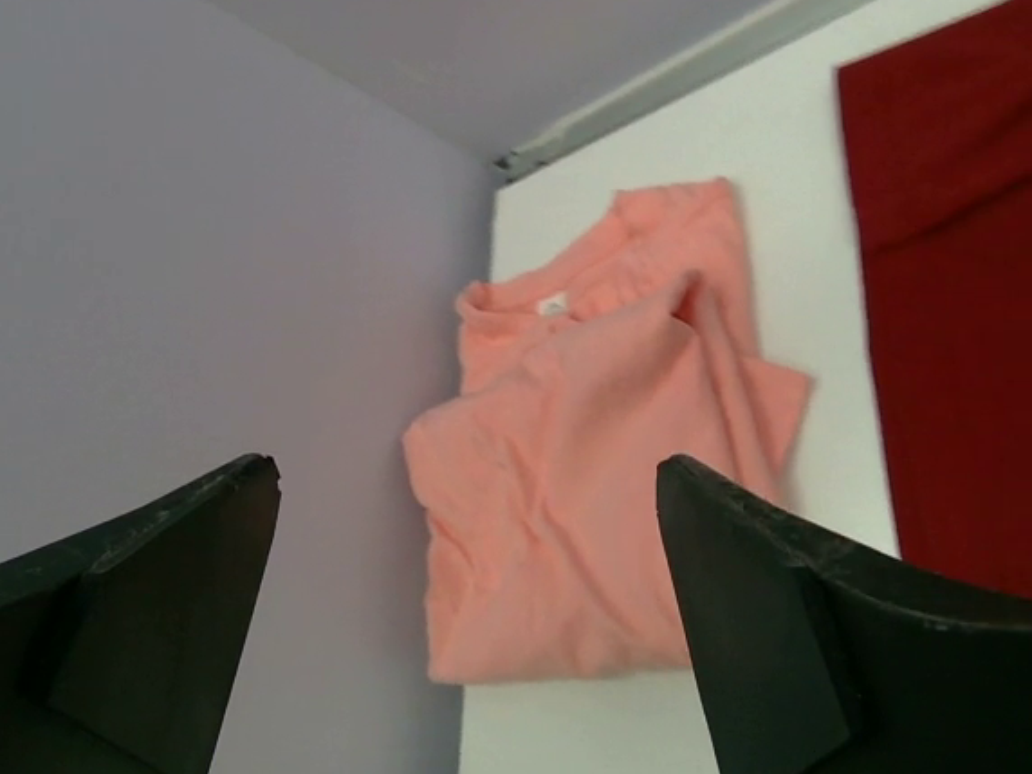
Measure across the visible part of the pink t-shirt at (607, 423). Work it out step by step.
Physical size: about 27.1 cm
Edges: (586, 233), (635, 671)
Size in pixels = sqrt((635 - 586)^2 + (671 - 233)^2) = 441 px
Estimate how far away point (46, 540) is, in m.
0.354
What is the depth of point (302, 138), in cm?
48.7
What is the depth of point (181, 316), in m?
0.415
